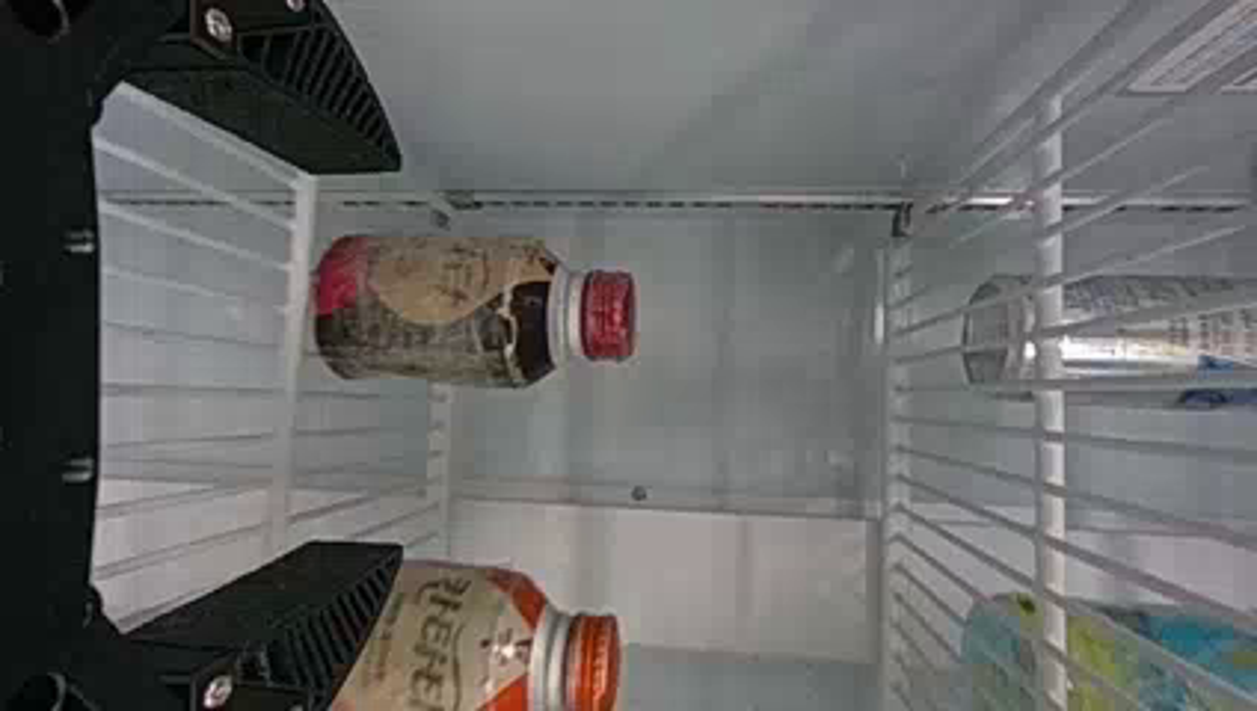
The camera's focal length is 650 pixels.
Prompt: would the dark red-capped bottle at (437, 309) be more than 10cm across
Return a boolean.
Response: False

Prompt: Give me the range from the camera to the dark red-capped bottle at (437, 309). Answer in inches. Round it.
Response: 10in.

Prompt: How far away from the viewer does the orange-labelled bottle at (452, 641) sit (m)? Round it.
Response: 0.24m.

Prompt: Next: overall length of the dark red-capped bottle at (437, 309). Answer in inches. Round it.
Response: 5in.

